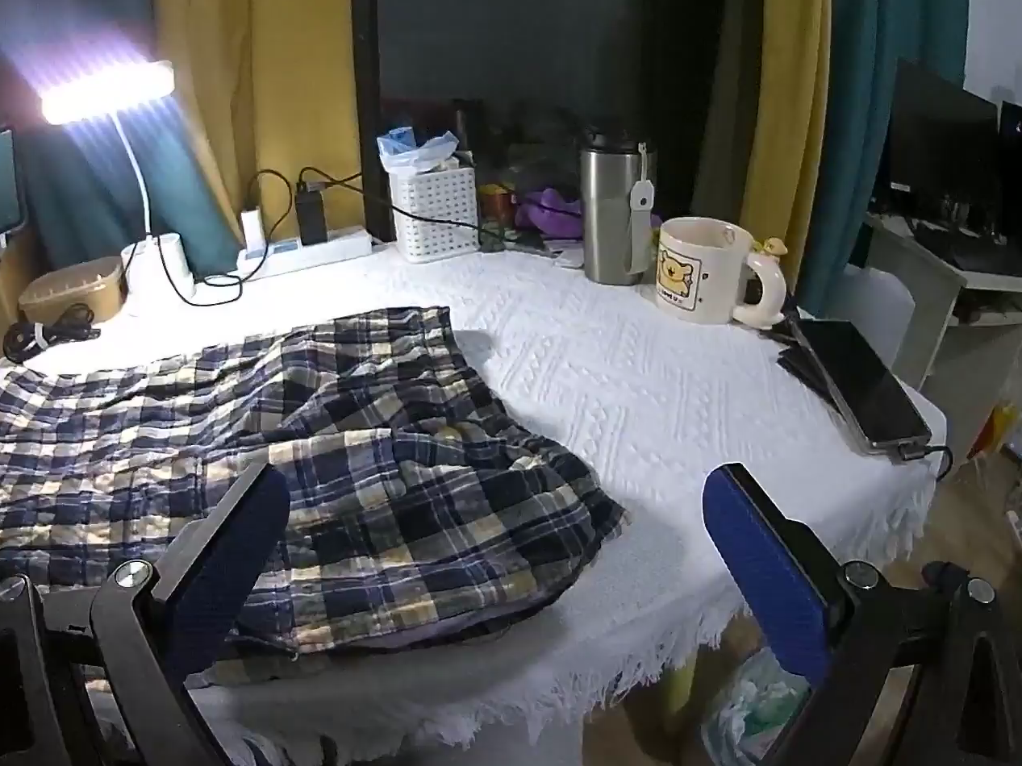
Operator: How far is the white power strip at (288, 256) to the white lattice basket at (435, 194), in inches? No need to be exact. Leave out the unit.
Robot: 9
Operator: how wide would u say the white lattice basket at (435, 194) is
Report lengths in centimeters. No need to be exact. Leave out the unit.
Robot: 11
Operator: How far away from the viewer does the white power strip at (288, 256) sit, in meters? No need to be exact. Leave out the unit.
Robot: 0.62
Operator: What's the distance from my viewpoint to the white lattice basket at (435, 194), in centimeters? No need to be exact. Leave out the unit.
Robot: 59
